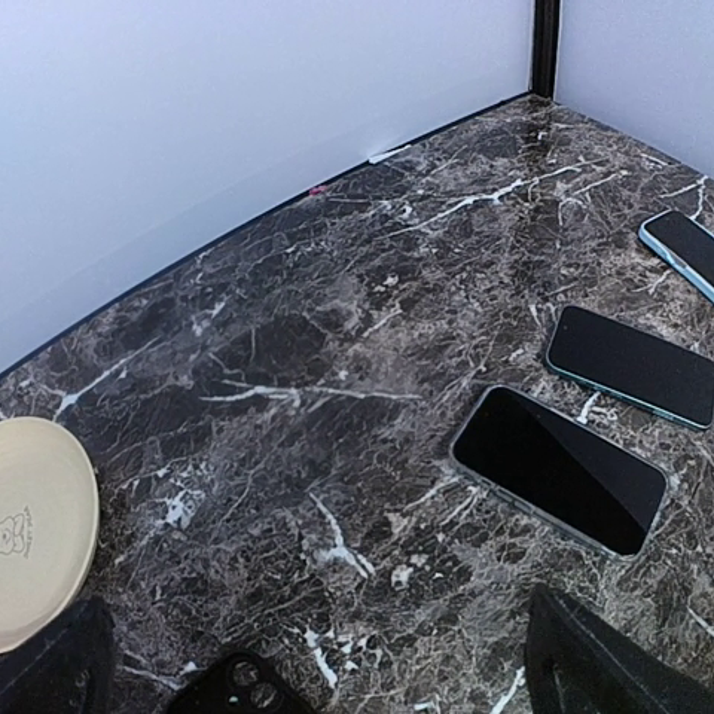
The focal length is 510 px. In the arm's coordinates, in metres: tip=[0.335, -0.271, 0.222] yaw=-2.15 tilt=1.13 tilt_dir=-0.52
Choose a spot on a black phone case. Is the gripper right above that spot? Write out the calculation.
Black phone case: at (240, 684)
Spot straight below the gripper: (373, 686)
Error right in the image ≈ -0.079 m
Error up in the image ≈ 0.002 m
Image right, in the arm's axes = (cos(yaw), sin(yaw)) = (cos(-2.15), sin(-2.15)) = (-0.547, -0.837)
Image up, in the arm's axes = (-sin(yaw), cos(yaw)) = (0.837, -0.547)
Move = error right * image right + error up * image up = -0.079 * (-0.547, -0.837) + 0.002 * (0.837, -0.547) = (0.045, 0.065) m
Goal = tip + move = (0.335, -0.271) + (0.045, 0.065) = (0.380, -0.206) m
Length of the move = sqrt(0.045^2 + 0.065^2) = 0.079 m
Lined up (within 0.02 m)? 0.079 >= 0.02, so no
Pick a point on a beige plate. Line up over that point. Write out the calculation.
Beige plate: at (2, 543)
Spot straight below the gripper: (373, 686)
Error right in the image ≈ -0.282 m
Error up in the image ≈ 0.090 m
Image right, in the arm's axes = (cos(yaw), sin(yaw)) = (cos(-2.15), sin(-2.15)) = (-0.547, -0.837)
Image up, in the arm's axes = (-sin(yaw), cos(yaw)) = (0.837, -0.547)
Move = error right * image right + error up * image up = -0.282 * (-0.547, -0.837) + 0.090 * (0.837, -0.547) = (0.230, 0.187) m
Goal = tip + move = (0.335, -0.271) + (0.230, 0.187) = (0.565, -0.084) m
Length of the move = sqrt(0.230^2 + 0.187^2) = 0.296 m
Lined up before the move (within 0.02 m)? 0.296 >= 0.02, so no
